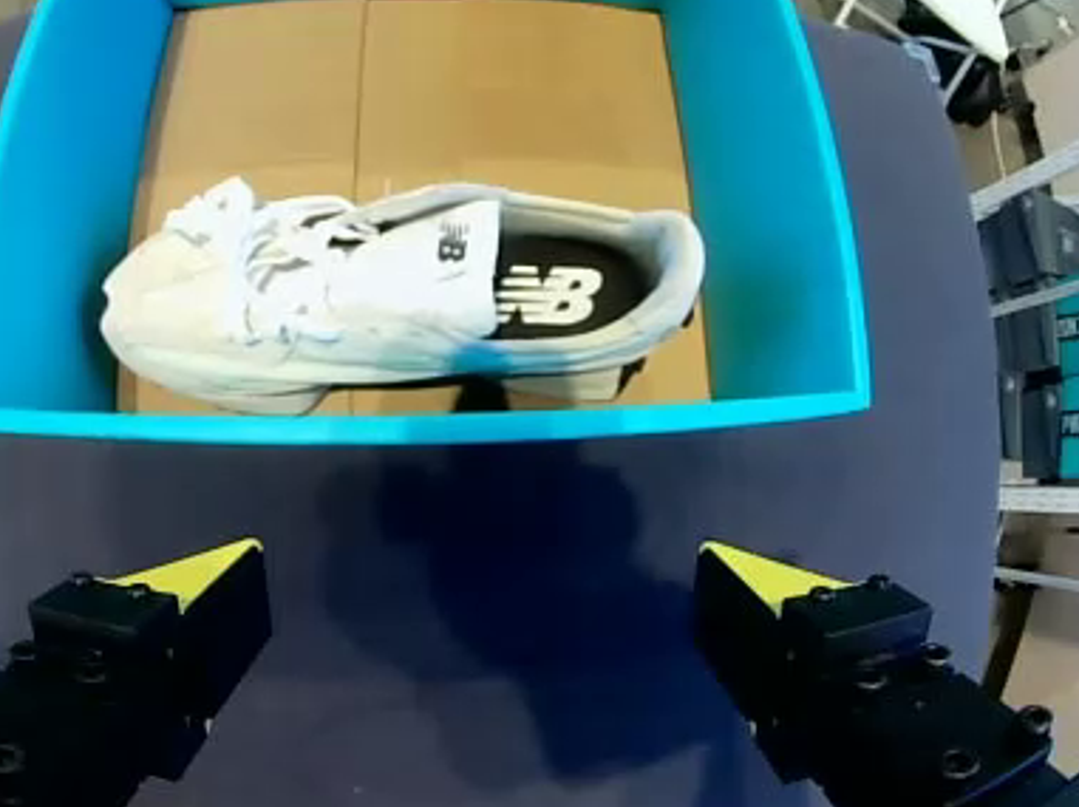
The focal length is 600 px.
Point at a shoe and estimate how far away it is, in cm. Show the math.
Pixel: (253, 307)
Opposite edges: (398, 384), (403, 197)
Apparent span = √((403 − 398)² + (384 − 197)²) = 187 px
Physical span ≈ 7.7 cm
Distance from the camera = focal length × physical span ÷ apparent span = 600 × 7.7 ÷ 187 = 24.7 cm
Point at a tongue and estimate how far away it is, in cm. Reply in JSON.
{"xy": [423, 270], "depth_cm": 21.7}
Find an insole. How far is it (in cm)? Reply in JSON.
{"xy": [562, 290], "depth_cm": 28.8}
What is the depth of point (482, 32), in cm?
36.1
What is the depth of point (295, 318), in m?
0.23
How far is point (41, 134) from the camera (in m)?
0.21
